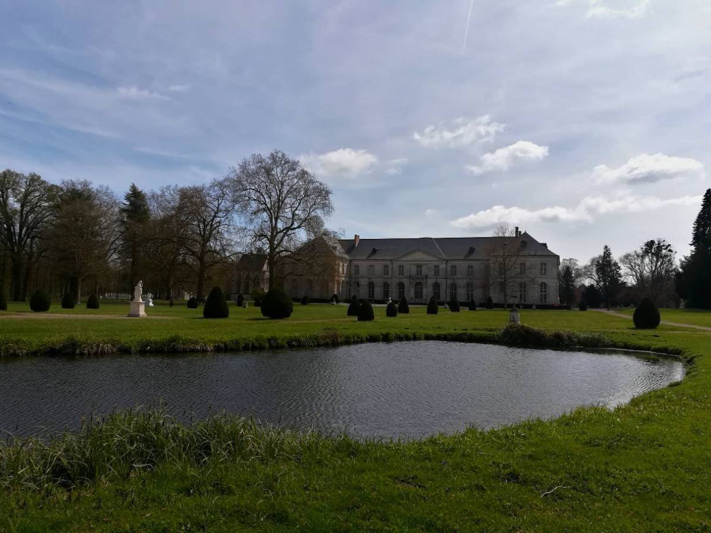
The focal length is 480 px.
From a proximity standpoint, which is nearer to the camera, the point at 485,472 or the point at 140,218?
the point at 485,472

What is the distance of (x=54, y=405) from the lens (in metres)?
7.31

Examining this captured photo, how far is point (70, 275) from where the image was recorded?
36.8m

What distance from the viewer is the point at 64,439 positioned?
474 centimetres

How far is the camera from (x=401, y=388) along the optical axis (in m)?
9.28

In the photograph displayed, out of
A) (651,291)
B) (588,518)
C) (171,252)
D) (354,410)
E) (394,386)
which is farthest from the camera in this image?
(651,291)

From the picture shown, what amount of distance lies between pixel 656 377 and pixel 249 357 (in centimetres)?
1024

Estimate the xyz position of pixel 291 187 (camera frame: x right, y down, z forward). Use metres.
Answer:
(-5.04, -6.19, 37.57)

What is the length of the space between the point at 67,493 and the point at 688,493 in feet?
16.0

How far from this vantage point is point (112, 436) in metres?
4.80

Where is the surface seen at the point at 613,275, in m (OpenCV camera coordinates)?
(37.35, 1.26, 68.86)

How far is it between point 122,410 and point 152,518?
13.9 ft

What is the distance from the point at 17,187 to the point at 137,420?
40.4 metres

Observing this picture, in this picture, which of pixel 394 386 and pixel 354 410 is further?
pixel 394 386

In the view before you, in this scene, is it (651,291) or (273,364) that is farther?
(651,291)

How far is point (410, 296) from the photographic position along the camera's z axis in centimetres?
6861

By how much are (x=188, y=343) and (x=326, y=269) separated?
79.6 ft

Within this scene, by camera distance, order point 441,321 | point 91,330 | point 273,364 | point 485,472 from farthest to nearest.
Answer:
point 441,321 → point 91,330 → point 273,364 → point 485,472

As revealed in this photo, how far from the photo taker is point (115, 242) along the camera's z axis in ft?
138

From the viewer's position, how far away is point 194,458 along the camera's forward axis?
184 inches

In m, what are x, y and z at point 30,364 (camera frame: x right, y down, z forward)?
(-7.50, 2.26, 11.01)

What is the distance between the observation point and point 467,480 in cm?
404

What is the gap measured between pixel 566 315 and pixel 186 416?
122ft
